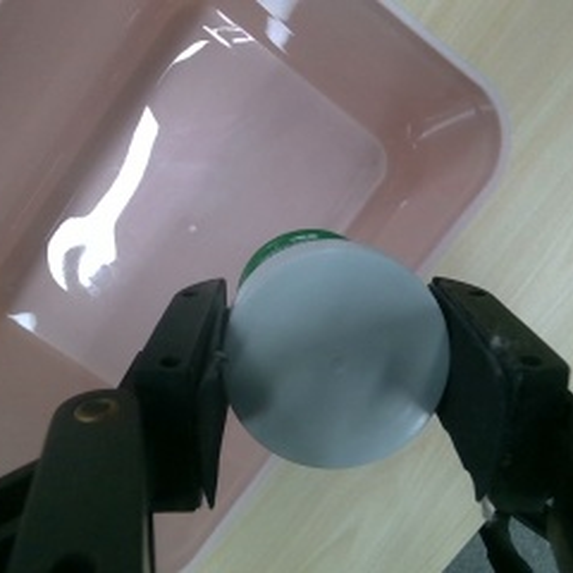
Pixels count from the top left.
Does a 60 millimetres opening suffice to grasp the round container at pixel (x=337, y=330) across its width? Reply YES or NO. YES
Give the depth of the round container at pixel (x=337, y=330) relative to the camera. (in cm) 9 centimetres
